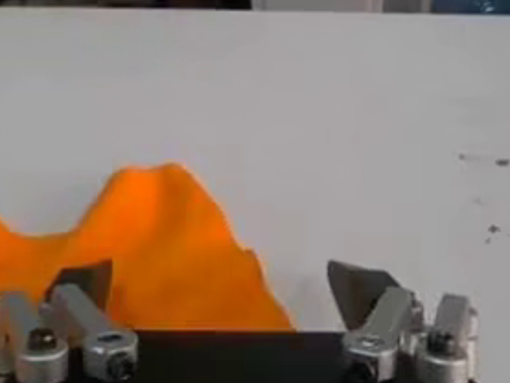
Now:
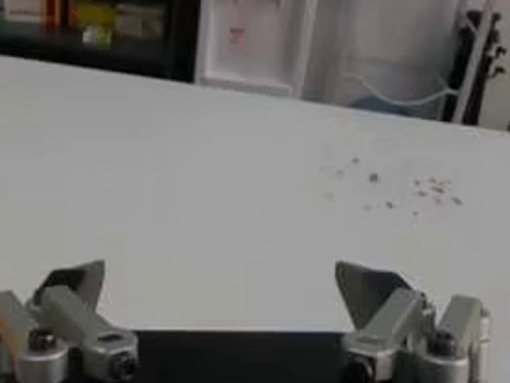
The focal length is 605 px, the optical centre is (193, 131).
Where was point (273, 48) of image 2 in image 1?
out of view
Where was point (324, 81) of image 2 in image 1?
out of view
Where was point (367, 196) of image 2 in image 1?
out of view
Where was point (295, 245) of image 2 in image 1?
out of view
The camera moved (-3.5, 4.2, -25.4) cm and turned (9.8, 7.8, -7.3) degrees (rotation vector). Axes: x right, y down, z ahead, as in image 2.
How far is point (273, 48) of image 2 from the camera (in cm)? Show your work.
Match in image 1: out of view, so can't triangulate
Depth by eye ≈ 162.5 cm
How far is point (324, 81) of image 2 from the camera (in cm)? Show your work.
Match in image 1: out of view, so can't triangulate
Depth by eye ≈ 192.1 cm
